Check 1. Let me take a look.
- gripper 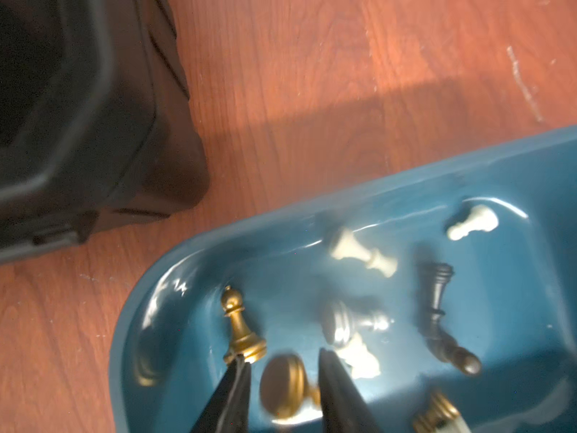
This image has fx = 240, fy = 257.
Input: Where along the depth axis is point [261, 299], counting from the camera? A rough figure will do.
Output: 16 cm
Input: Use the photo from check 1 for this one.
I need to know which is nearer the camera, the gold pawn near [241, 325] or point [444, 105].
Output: The gold pawn near [241, 325]
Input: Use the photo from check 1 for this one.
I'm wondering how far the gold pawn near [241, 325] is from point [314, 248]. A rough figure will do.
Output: 6 cm
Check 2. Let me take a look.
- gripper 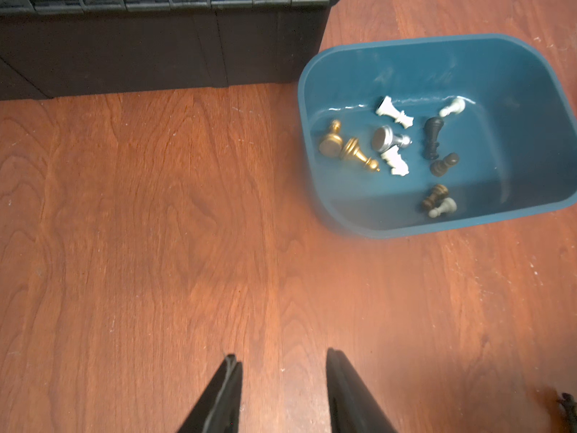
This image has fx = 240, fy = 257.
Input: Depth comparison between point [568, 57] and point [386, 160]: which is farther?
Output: Point [568, 57]
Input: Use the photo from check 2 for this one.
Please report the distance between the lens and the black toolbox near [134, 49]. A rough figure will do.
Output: 21 cm
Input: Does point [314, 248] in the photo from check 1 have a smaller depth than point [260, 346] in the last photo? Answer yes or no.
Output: Yes
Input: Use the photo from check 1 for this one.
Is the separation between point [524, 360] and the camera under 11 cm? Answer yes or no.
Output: No
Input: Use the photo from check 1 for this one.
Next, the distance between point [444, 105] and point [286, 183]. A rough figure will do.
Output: 12 cm
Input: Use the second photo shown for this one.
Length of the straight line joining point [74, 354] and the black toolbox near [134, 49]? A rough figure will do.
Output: 25 cm
